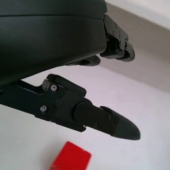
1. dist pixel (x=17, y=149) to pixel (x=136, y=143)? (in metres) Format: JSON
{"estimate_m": 0.256}
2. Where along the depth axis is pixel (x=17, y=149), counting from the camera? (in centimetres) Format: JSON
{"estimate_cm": 25.0}
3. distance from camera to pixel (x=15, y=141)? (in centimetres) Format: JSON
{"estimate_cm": 25.8}
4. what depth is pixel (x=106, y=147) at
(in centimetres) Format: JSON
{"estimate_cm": 31.1}
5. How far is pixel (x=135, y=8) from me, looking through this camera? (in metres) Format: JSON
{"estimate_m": 0.455}
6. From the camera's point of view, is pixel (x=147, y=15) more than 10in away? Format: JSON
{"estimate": true}
